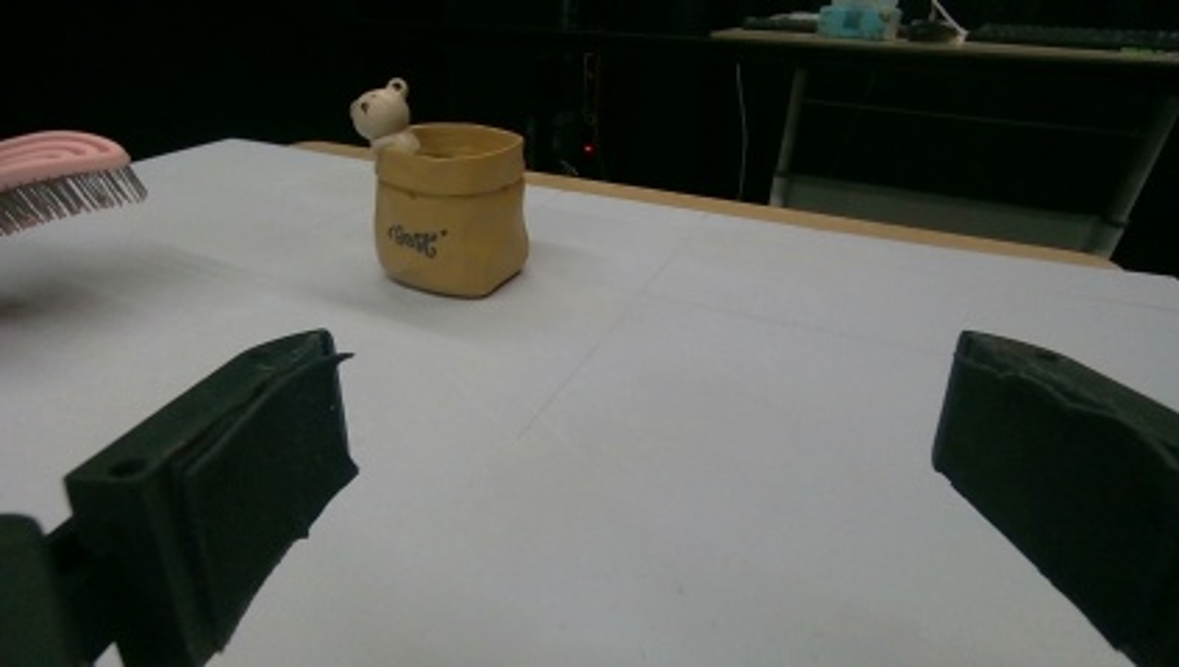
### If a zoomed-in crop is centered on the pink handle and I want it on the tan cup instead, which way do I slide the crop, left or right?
right

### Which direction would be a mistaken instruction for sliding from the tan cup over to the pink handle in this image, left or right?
right

